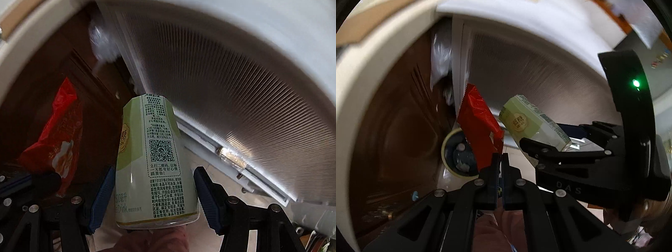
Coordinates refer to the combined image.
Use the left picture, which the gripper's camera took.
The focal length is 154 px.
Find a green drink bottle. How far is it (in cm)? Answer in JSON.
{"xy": [157, 160], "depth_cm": 9.8}
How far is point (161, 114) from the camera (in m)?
0.12
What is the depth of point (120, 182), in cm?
9.9
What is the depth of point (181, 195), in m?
0.09
